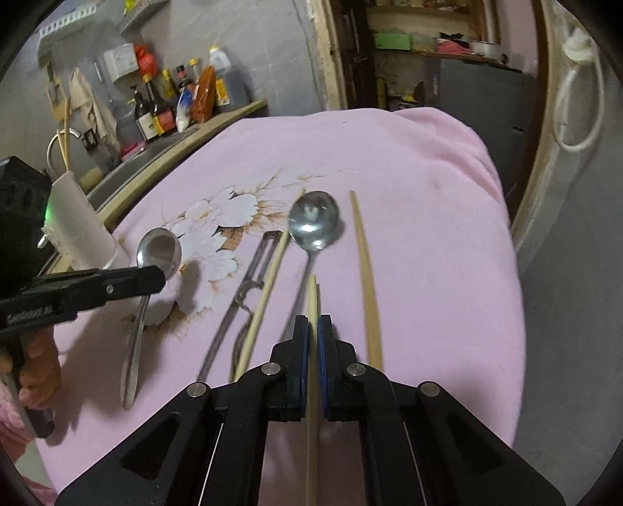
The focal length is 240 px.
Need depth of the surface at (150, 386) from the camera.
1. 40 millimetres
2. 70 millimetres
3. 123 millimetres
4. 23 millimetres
3
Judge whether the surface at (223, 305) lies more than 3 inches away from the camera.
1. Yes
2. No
1
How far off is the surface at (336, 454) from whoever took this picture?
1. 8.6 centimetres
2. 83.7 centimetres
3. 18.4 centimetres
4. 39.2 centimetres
1
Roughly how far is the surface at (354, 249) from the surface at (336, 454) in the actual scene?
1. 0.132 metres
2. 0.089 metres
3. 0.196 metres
1
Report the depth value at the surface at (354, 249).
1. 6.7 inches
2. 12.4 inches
1
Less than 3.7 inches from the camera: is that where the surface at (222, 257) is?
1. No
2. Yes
1
